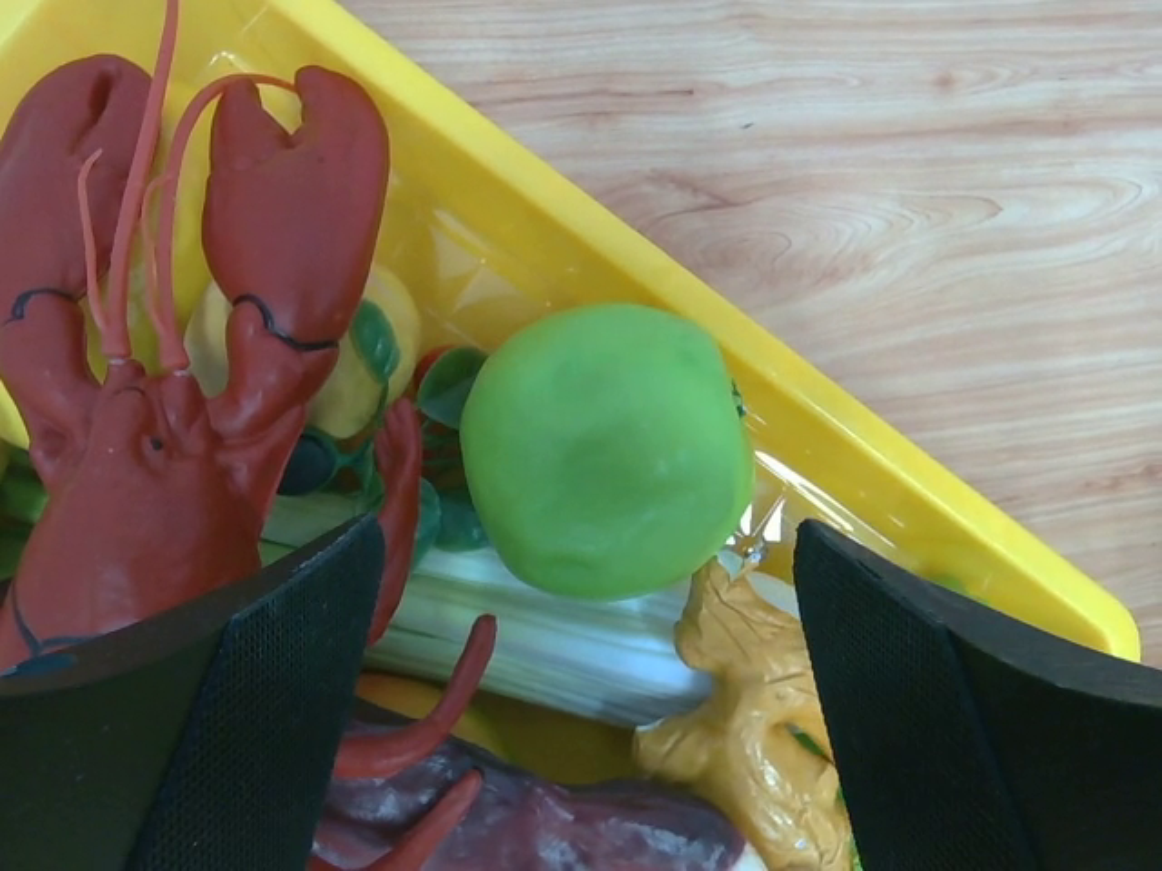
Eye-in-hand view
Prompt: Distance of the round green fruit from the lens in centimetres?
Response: 16.2 centimetres

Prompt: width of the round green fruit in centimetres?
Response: 7.0 centimetres

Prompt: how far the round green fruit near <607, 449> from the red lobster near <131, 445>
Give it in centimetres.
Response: 10.0 centimetres

